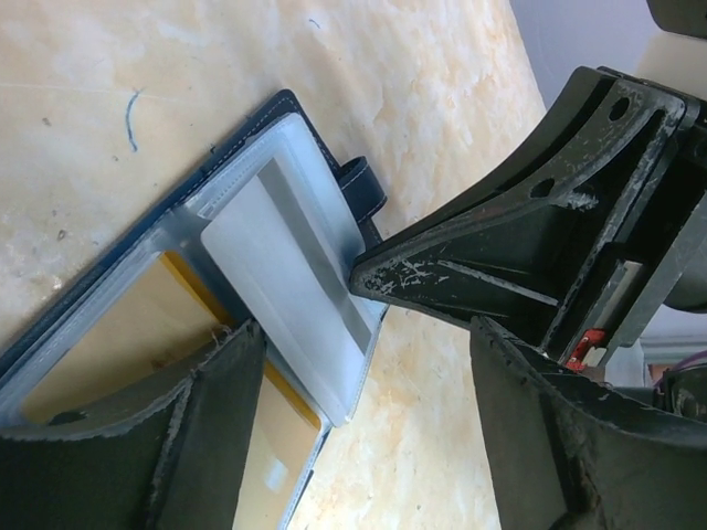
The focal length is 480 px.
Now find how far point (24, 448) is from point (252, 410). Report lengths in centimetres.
Going straight from point (252, 410) to point (24, 448) covers 9.0 centimetres.
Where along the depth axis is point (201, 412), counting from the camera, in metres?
In this image, the depth of point (201, 412) is roughly 0.093 metres.
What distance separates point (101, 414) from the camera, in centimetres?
In camera coordinates, point (101, 414) has a depth of 7.4 centimetres.
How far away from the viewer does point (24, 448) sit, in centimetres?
The distance between the lens and point (24, 448) is 4.6 centimetres.
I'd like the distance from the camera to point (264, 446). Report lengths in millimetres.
From the viewpoint of this photo, point (264, 446) is 148 millimetres away.
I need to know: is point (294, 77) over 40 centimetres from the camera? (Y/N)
N
